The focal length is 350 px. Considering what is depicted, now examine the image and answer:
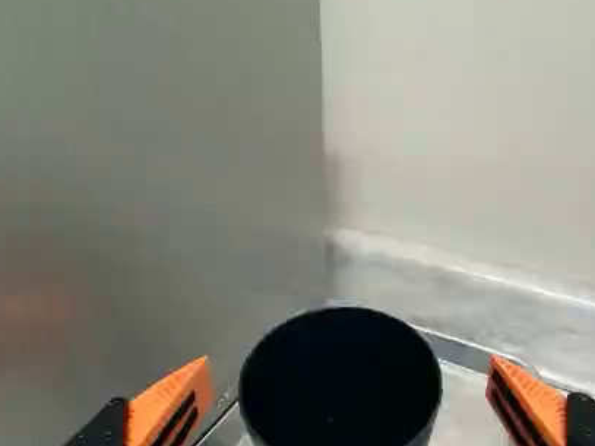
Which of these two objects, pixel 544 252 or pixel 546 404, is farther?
pixel 544 252

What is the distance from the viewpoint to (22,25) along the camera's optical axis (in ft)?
0.495

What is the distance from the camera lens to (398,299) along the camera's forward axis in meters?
0.393

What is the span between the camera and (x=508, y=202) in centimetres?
31.8

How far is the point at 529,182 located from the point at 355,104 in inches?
7.27

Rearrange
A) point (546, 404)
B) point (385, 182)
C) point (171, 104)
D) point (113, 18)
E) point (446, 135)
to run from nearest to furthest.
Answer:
1. point (546, 404)
2. point (113, 18)
3. point (171, 104)
4. point (446, 135)
5. point (385, 182)

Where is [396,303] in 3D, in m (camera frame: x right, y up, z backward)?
(0.118, -0.094, -0.395)

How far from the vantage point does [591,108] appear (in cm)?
26.1

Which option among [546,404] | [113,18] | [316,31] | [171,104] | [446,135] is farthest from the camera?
[446,135]

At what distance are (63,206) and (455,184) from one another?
0.313 metres

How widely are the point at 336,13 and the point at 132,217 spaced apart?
276mm

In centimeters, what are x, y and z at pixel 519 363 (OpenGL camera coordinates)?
(23.3, -14.5, -32.1)

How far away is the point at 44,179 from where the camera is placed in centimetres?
16.3

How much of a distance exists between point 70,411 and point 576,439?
0.224 meters

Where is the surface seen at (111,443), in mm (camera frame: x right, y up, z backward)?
(-56, -66, -103)

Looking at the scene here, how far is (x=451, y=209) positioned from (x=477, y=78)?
4.69 inches

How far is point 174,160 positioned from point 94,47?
0.057 m

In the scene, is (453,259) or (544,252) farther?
(453,259)

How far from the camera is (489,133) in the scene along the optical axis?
310 millimetres

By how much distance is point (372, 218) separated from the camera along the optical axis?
41.3cm

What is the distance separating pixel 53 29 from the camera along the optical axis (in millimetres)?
159

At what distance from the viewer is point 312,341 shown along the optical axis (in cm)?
17.9
